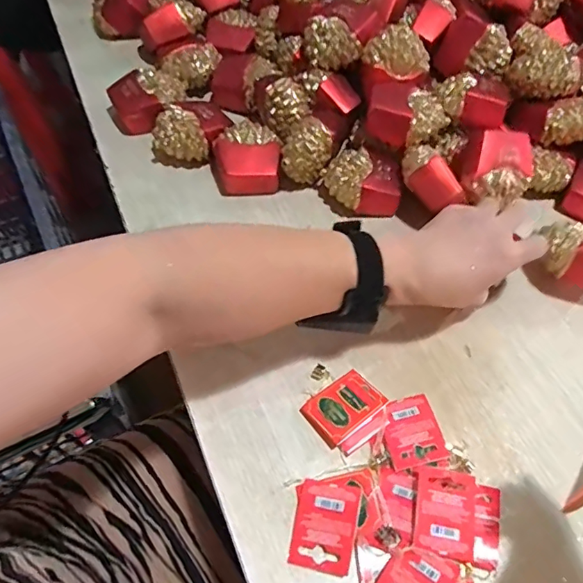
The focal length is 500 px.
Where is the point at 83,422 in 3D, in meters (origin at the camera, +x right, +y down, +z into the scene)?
(-0.295, 0.190, 0.747)

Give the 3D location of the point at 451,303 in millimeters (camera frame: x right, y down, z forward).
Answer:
(137, 11, 414)

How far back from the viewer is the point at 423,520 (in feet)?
1.148

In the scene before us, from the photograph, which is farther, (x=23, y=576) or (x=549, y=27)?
(x=549, y=27)

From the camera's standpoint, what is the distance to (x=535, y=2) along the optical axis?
0.604 meters

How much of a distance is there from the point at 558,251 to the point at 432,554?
0.296 m

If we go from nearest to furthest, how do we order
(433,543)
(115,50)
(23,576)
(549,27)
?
(23,576) < (433,543) < (549,27) < (115,50)

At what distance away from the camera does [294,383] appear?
1.428 feet

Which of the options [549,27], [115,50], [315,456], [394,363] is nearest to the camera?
[315,456]

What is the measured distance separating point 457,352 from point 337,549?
20.2 centimetres

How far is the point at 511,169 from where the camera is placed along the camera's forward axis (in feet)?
1.642

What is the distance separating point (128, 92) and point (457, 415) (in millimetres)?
508

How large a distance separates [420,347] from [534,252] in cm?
13.0

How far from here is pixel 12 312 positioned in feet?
0.800

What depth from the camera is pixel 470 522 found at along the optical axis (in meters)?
0.355

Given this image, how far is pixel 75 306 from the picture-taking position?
26.5 centimetres

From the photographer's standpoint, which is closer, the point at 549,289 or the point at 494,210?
the point at 494,210

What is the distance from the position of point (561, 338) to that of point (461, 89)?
28.0 centimetres

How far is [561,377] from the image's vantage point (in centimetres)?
43.5

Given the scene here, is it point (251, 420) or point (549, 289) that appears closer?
point (251, 420)

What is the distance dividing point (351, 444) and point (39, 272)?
25.7 cm

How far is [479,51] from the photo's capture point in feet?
1.835

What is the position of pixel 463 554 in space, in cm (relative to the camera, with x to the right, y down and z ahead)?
(12.5, 18.9, 34.4)
